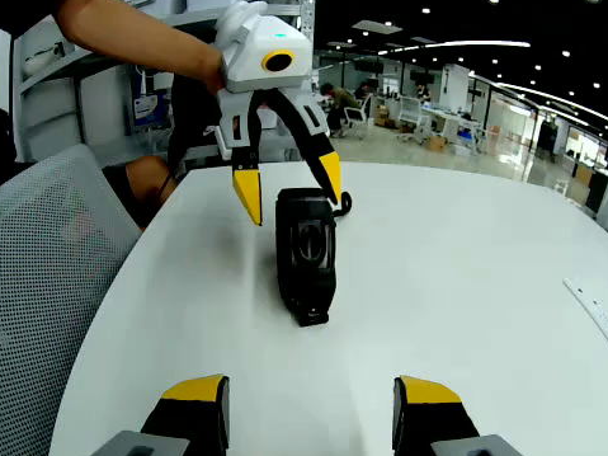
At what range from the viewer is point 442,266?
0.901ft

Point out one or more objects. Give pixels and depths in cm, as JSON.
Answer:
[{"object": "tape measure", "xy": [305, 248], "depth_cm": 20.5}]

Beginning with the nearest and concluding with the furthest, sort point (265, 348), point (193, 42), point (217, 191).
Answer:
point (265, 348) → point (193, 42) → point (217, 191)

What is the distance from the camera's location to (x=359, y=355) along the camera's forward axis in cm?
18.3

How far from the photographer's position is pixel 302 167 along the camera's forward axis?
57.7 centimetres

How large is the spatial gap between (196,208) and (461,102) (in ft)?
19.413

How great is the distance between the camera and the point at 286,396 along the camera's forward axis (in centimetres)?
15.4

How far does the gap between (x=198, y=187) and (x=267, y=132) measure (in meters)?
0.818

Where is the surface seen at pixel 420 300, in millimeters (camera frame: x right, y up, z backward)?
(111, -68, -232)

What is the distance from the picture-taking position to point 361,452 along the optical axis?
0.383ft

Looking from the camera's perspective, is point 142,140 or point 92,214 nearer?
point 92,214

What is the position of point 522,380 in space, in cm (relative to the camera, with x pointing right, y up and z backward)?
(18.0, -12.2, -13.9)

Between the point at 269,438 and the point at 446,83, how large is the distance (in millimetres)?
6152

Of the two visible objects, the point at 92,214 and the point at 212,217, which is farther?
the point at 212,217

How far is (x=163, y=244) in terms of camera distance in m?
0.310

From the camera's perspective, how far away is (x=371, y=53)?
4837mm

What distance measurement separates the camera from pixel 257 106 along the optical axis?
0.817ft

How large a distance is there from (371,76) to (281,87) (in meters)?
5.876
